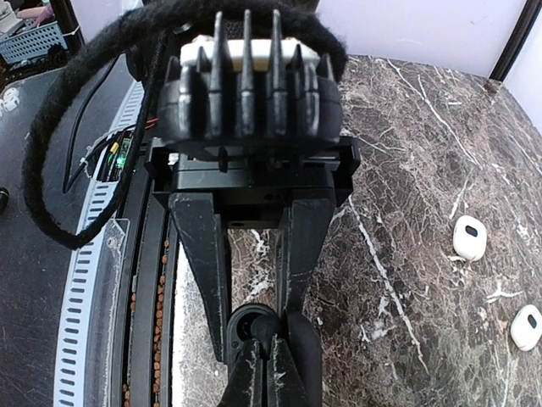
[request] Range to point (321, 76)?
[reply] I'd estimate 0.049 metres.
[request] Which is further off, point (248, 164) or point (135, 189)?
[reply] My answer is point (135, 189).
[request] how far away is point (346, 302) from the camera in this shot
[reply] Approximately 0.260 metres.
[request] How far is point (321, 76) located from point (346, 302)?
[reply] 0.251 metres or so.
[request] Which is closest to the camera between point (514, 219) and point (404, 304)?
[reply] Point (404, 304) is closer.
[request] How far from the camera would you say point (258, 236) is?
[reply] I'd estimate 0.296 metres.
